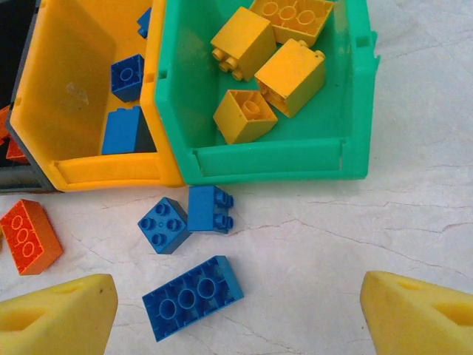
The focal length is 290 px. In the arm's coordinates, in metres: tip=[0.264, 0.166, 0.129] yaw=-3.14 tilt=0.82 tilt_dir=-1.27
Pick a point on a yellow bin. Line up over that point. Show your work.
Yellow bin: at (64, 101)
Where the gripper would land: (289, 278)
Gap right in the image ≈ -0.170 m
Gap up in the image ≈ 0.142 m
Image right, in the arm's axes = (cos(yaw), sin(yaw)) = (cos(-3.14), sin(-3.14)) = (-1.000, -0.002)
Image up, in the arm's axes = (-sin(yaw), cos(yaw)) = (0.002, -1.000)
Move = gap right * image right + gap up * image up = -0.170 * (-1.000, -0.002) + 0.142 * (0.002, -1.000) = (0.170, -0.142) m
New position = tip + move = (0.264, 0.166) + (0.170, -0.142) = (0.434, 0.024) m
Distance to move = sqrt(0.170^2 + (-0.142)^2) = 0.222 m
Already lined up (within 0.02 m)? 0.222 >= 0.02, so no
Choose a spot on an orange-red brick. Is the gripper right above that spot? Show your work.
Orange-red brick: at (33, 243)
Where the gripper would land: (289, 278)
Gap right in the image ≈ -0.219 m
Gap up in the image ≈ 0.029 m
Image right, in the arm's axes = (cos(yaw), sin(yaw)) = (cos(-3.14), sin(-3.14)) = (-1.000, -0.002)
Image up, in the arm's axes = (-sin(yaw), cos(yaw)) = (0.002, -1.000)
Move = gap right * image right + gap up * image up = -0.219 * (-1.000, -0.002) + 0.029 * (0.002, -1.000) = (0.219, -0.029) m
New position = tip + move = (0.264, 0.166) + (0.219, -0.029) = (0.483, 0.137) m
Distance to move = sqrt(0.219^2 + (-0.029)^2) = 0.221 m
Lined up (within 0.02 m)? 0.221 >= 0.02, so no
